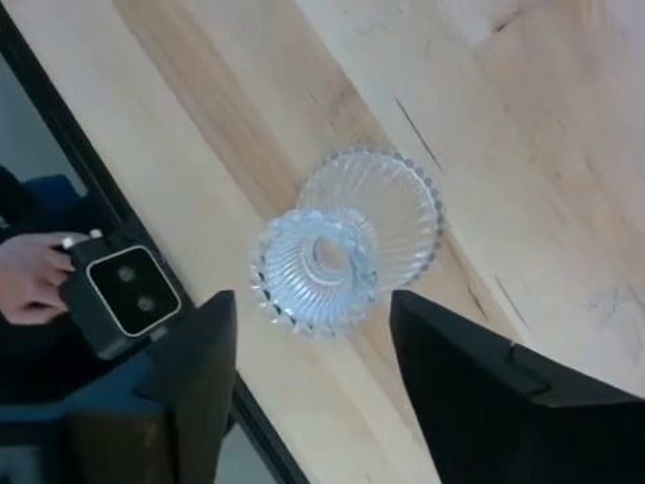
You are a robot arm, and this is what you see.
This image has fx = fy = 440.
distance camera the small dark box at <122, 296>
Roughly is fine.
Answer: It's roughly 0.21 m from the lens.
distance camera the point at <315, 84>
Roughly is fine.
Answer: It's roughly 0.20 m from the lens.
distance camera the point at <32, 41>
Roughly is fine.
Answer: It's roughly 0.24 m from the lens.
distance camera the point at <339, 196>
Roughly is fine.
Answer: It's roughly 0.21 m from the lens.
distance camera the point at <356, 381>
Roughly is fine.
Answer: It's roughly 0.23 m from the lens.
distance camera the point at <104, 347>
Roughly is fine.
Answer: It's roughly 0.20 m from the lens.
